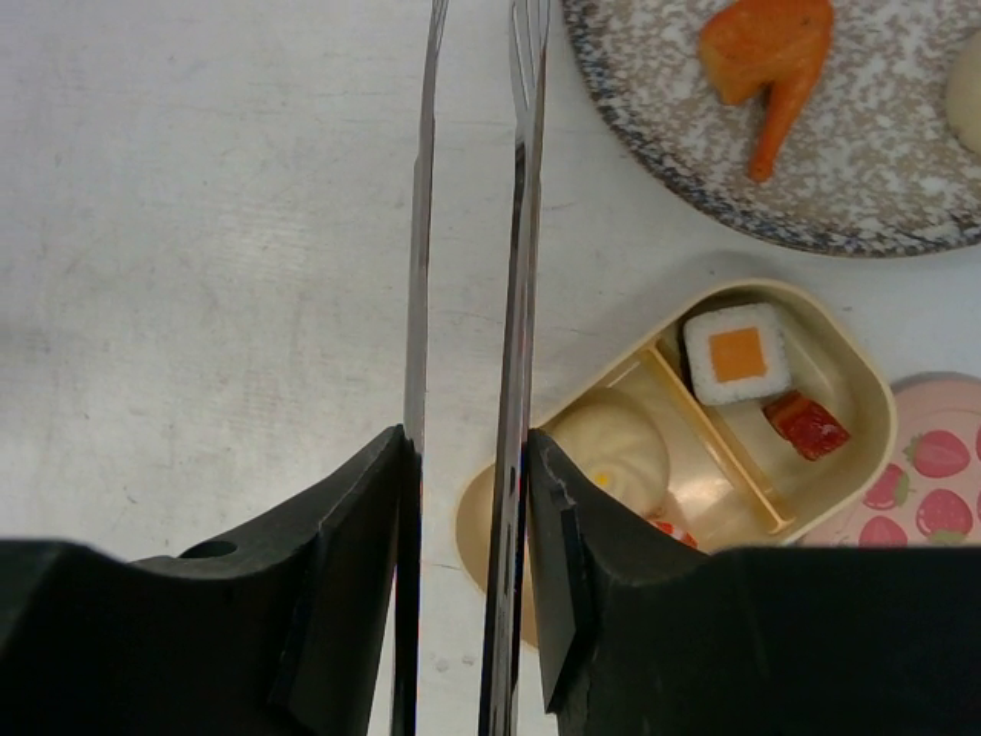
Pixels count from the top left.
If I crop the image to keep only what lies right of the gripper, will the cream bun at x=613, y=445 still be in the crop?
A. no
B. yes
B.
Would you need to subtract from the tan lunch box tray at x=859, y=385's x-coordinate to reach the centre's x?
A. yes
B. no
A.
